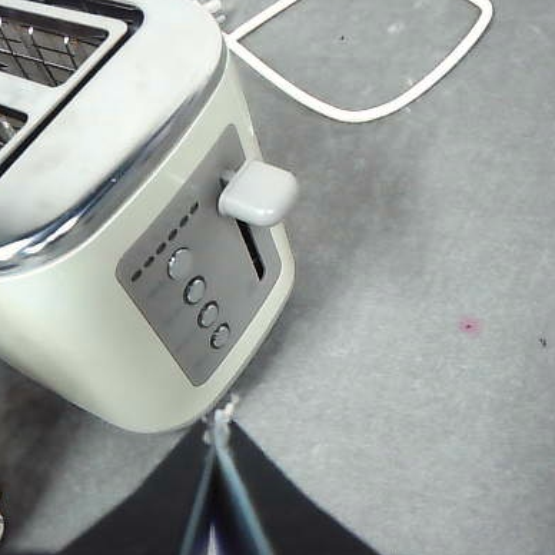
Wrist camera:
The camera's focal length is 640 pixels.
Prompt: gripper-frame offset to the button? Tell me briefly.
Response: It needs 0.014 meters to the right, 0.021 meters up and 0.145 meters forward.

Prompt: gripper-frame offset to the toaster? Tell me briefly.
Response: It needs 0.067 meters to the left, 0.039 meters up and 0.129 meters forward.

